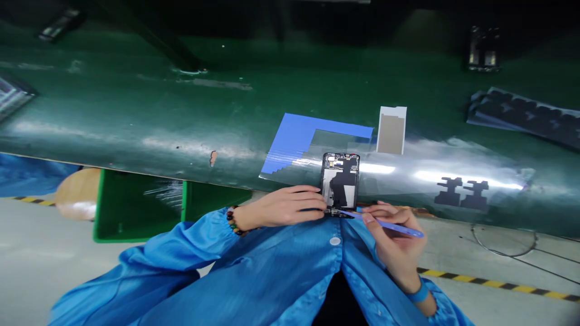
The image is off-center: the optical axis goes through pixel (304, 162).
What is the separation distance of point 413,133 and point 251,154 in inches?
13.98

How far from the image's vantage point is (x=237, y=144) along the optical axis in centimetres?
31.3

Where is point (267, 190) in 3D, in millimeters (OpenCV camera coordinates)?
(-79, 80, 299)

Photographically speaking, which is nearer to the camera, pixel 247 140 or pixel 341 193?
pixel 341 193

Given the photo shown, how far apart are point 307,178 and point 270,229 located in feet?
0.65

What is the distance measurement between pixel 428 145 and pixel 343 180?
0.20 meters

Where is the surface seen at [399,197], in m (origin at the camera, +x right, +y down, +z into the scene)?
(0.191, 0.095, 0.285)

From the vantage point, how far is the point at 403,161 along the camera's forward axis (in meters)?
0.29

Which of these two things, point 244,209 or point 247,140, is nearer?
point 244,209

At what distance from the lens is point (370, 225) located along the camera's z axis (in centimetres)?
22.1

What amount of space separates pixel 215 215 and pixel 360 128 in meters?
0.37

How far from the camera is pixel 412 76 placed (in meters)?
0.32

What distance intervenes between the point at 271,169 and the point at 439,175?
1.133 ft

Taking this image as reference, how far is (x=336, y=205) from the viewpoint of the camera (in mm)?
282

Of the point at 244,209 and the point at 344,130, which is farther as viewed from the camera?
the point at 344,130

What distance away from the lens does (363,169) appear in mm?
294

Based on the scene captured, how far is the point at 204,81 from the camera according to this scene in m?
0.34

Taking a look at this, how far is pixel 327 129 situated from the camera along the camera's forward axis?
0.31 m

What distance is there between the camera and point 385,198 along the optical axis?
287 mm

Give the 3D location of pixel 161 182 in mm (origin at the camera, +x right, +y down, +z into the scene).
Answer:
(-651, 127, 639)

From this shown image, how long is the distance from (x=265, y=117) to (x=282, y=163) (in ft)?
0.47
